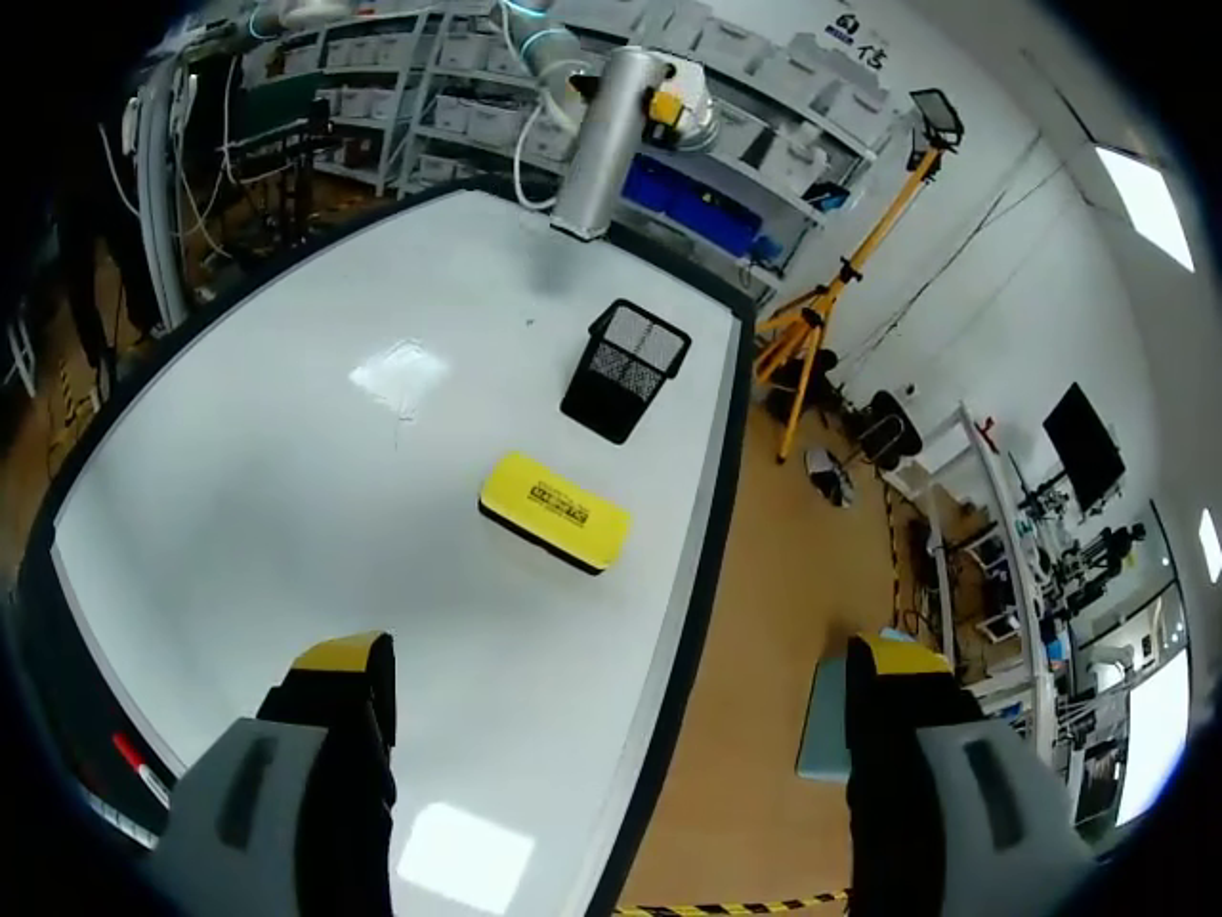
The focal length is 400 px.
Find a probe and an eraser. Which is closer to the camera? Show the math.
Probe: at (594, 153), depth ≈ 25.8 cm
Eraser: at (554, 512), depth ≈ 28.5 cm
Compare the depths: 25.8 < 28.5
Answer: probe
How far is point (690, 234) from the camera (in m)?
1.653
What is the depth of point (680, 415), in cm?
44.2
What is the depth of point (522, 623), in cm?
25.7
